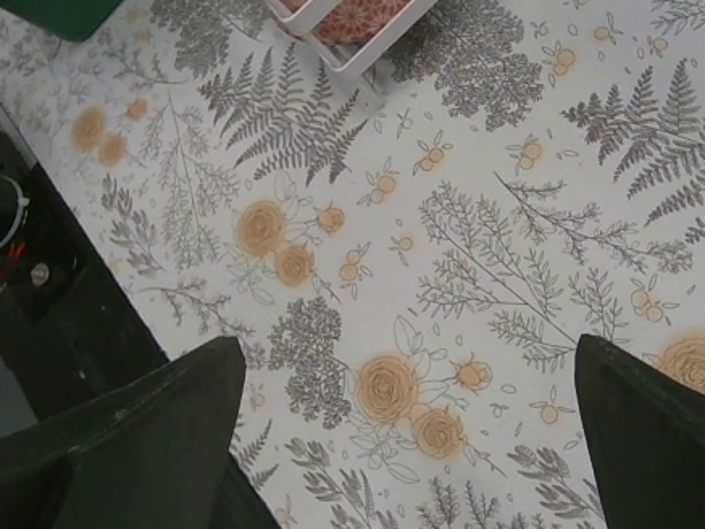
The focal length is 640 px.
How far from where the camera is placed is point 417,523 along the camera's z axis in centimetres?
35.0

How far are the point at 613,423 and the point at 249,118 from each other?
402 mm

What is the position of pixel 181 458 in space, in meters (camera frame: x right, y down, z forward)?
(-0.029, 0.034, 0.113)

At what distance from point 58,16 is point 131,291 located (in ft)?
0.81

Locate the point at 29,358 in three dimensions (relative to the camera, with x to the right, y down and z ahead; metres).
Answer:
(-0.258, 0.076, 0.533)

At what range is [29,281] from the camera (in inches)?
21.52

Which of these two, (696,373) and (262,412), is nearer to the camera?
(696,373)

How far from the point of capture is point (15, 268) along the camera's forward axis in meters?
0.56

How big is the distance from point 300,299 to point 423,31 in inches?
7.62

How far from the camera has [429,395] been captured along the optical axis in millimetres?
361

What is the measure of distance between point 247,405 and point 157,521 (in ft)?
1.06

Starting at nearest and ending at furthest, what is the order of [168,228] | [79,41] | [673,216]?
1. [673,216]
2. [168,228]
3. [79,41]

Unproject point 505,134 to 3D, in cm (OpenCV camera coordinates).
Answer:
(9.2, -7.7, 37.2)

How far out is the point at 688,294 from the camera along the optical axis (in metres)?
0.30

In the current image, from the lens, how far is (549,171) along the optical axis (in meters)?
0.35

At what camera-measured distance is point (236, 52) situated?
19.43 inches

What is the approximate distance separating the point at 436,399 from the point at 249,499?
141mm

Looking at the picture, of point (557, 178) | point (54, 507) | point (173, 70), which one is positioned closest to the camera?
point (54, 507)

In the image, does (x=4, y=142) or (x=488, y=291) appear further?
(x=4, y=142)

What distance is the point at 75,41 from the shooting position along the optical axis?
0.58m

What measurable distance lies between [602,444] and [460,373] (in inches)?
9.22

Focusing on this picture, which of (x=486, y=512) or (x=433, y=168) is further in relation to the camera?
(x=433, y=168)

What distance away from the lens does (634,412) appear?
0.342 feet
